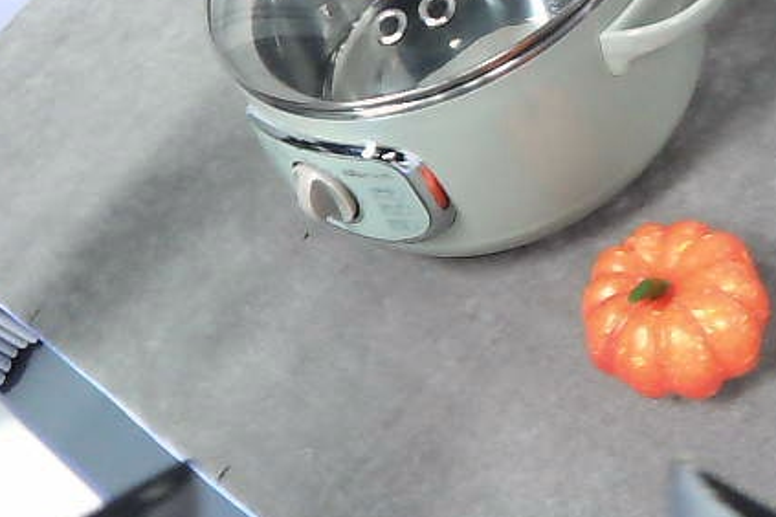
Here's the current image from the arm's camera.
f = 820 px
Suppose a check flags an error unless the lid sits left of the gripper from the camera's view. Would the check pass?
yes

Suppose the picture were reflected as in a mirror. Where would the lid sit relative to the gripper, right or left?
right

